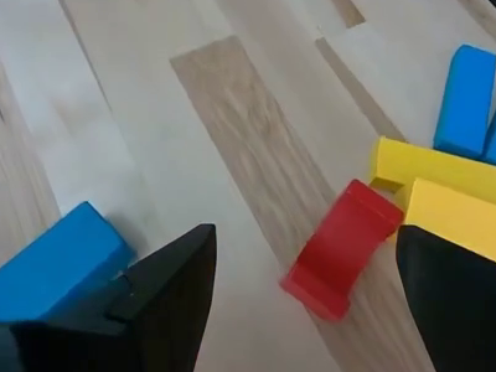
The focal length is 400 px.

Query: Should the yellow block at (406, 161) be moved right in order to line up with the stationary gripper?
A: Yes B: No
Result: B: No
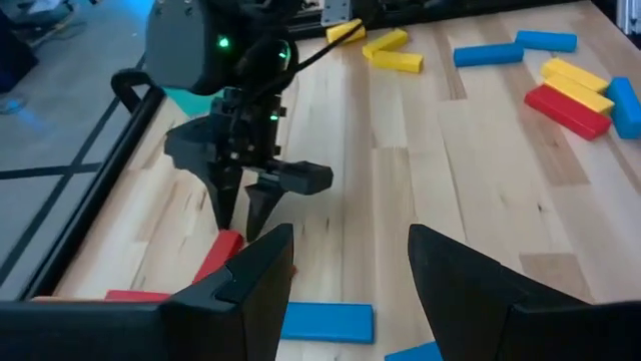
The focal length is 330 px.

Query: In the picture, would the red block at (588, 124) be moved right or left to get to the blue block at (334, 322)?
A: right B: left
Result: B: left
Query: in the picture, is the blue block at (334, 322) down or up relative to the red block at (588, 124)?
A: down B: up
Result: A: down
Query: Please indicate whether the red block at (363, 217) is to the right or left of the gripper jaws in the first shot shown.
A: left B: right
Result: B: right
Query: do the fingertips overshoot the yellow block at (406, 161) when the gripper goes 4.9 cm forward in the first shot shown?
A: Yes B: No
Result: B: No
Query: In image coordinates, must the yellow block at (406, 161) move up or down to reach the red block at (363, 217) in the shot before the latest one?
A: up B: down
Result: B: down
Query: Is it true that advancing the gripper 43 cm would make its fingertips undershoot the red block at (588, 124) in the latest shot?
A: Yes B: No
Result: B: No
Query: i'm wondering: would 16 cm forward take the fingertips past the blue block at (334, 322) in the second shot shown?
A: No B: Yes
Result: B: Yes
